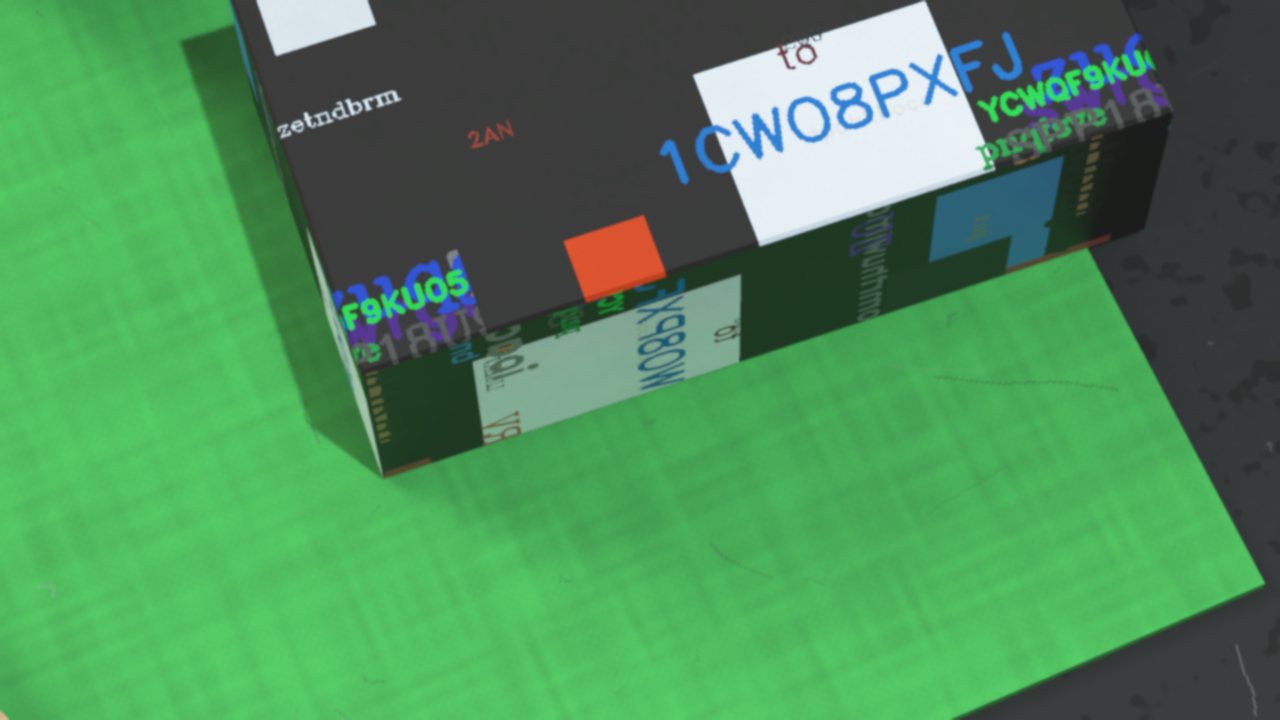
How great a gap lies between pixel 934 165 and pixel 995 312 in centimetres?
6.0

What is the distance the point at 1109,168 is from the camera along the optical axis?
0.776 m

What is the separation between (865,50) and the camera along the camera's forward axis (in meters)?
0.767

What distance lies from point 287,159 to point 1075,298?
0.167 m

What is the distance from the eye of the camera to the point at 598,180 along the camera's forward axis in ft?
2.483

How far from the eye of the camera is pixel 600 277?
2.458ft

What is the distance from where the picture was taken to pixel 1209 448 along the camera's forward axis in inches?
31.41

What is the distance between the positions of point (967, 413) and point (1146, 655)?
2.42 inches

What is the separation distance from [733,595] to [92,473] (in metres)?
0.133

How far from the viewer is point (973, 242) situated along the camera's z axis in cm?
78.7

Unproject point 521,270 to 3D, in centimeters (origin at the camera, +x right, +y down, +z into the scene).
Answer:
(-2.3, -1.7, 75.0)

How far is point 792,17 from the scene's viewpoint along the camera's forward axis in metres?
0.770

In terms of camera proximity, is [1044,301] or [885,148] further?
[1044,301]

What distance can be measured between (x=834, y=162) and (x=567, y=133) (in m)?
0.052

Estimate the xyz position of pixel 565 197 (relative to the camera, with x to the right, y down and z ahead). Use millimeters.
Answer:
(-14, -31, 756)

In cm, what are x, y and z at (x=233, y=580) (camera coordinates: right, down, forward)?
(-8.2, 4.4, 78.8)

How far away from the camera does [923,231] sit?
773 mm

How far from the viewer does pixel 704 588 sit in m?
0.785

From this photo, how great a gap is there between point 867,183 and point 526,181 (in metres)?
0.066

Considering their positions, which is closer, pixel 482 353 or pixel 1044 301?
pixel 482 353
